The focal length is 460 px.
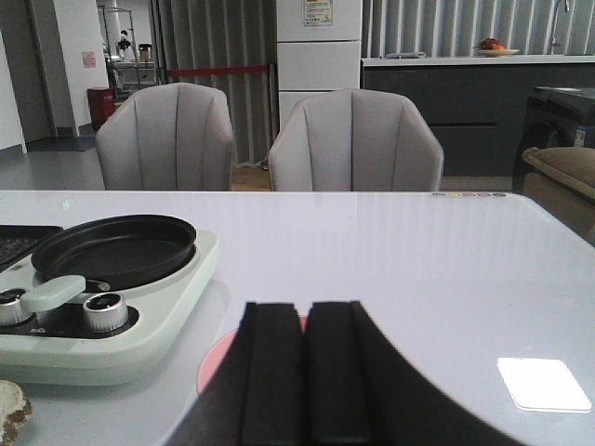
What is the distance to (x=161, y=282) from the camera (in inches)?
17.80

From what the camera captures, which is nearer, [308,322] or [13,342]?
[308,322]

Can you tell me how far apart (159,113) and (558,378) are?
4.983 feet

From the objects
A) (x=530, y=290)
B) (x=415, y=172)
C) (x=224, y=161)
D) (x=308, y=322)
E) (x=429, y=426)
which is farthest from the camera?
(x=224, y=161)

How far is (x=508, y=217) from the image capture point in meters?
0.772

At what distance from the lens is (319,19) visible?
120.29 inches

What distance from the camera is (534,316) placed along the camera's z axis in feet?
1.617

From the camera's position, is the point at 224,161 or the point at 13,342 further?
the point at 224,161

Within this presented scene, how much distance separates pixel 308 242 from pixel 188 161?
1063 mm

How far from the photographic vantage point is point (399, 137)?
129.8cm

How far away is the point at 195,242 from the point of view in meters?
0.548

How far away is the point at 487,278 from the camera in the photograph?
57.6 centimetres

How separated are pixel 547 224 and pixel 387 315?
0.398m

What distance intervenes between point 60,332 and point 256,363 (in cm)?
35.0

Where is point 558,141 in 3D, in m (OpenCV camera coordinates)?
(1.044, -0.280, 1.831)

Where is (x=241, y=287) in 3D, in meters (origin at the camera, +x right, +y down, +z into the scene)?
(-0.066, 0.093, 0.567)

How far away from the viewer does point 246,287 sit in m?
0.567

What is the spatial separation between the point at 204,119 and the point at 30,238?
1071 mm

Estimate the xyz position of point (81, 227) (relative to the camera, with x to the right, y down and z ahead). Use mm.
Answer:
(-255, 18, 552)

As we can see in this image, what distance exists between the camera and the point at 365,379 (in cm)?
8.5

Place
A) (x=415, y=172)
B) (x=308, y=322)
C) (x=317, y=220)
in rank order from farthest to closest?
1. (x=415, y=172)
2. (x=317, y=220)
3. (x=308, y=322)

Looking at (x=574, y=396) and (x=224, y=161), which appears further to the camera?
(x=224, y=161)

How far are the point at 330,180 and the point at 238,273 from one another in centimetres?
79.0
